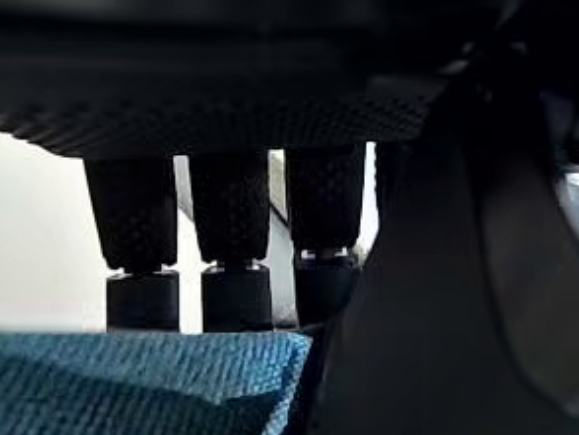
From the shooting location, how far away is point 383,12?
0.06 m

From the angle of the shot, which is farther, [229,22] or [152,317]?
[152,317]

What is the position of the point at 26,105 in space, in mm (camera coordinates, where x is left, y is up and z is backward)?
(33, 14, -74)

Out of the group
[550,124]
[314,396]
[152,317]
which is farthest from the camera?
[152,317]

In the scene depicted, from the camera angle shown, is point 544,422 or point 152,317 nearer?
point 544,422

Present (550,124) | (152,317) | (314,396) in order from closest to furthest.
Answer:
1. (550,124)
2. (314,396)
3. (152,317)

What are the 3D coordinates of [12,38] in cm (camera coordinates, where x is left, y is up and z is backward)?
(3.0, 1.9, -6.3)

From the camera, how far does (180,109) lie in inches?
3.03

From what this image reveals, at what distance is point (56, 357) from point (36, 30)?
0.05 m

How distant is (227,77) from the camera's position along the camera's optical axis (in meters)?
0.07

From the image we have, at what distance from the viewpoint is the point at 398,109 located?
78mm

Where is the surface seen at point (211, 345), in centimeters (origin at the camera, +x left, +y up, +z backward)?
(1.3, -2.1, -9.9)

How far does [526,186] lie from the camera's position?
5.5 cm

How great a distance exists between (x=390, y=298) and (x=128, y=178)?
0.07m

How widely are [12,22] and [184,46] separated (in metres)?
0.02

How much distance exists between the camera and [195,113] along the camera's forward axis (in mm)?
79

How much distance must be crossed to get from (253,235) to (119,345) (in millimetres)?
60

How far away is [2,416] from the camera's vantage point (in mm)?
80

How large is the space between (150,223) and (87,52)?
7.8cm

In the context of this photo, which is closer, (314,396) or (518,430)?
(518,430)

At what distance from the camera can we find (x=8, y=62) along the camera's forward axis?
6.6 centimetres

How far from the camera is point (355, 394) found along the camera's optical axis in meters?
0.07
